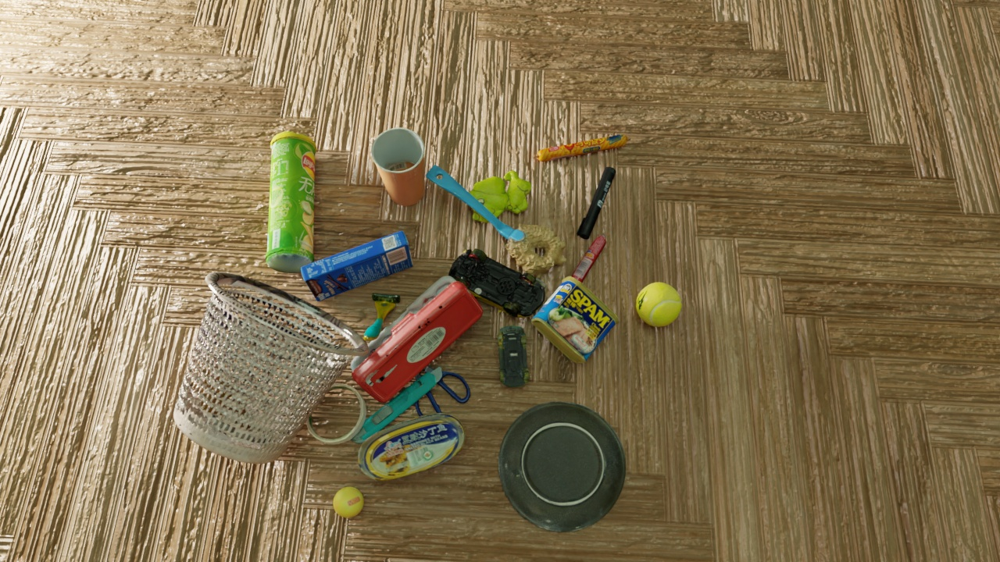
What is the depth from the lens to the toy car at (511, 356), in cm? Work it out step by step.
Opposite edges: (510, 325), (515, 387)
True size across the view ≈ 9.0 cm
Size in the image = √((515 - 510)² + (387 - 325)²) = 62 px
Focal length ≈ 720 px
Distance = focal length × true size / size in the image = 720 × 9.0 / 62 = 104.5 cm
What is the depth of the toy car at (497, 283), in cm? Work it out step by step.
Opposite edges: (453, 262), (541, 306)
True size across the view ≈ 14.9 cm
Size in the image = √((541 - 453)² + (306 - 262)²) = 98 px
Distance = focal length × true size / size in the image = 720 × 14.9 / 98 = 109.5 cm
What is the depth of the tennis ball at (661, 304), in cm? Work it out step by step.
Opposite edges: (635, 304), (682, 304)
True size across the view ≈ 6.9 cm
Size in the image = 682 - 635 = 47 px
Distance = focal length × true size / size in the image = 720 × 6.9 / 47 = 105.7 cm
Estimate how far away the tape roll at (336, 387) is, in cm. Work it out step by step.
Opposite edges: (358, 391), (321, 442)
True size across the view ≈ 9.0 cm
Size in the image = √((358 - 321)² + (442 - 391)²) = 63 px
Distance = focal length × true size / size in the image = 720 × 9.0 / 63 = 102.9 cm
